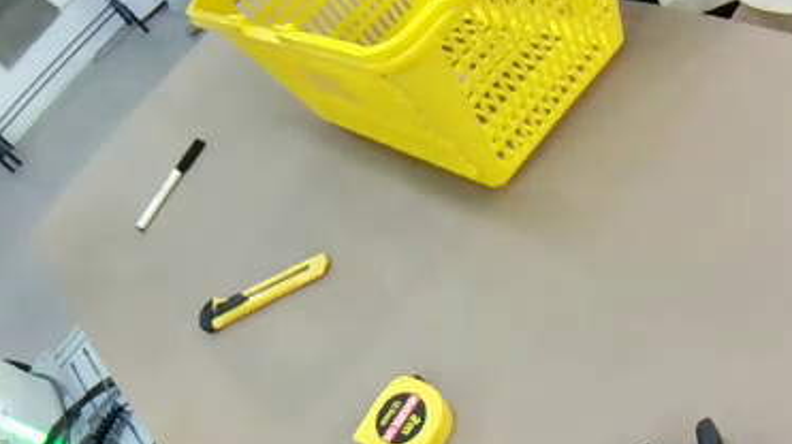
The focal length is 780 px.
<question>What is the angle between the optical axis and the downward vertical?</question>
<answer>49°</answer>
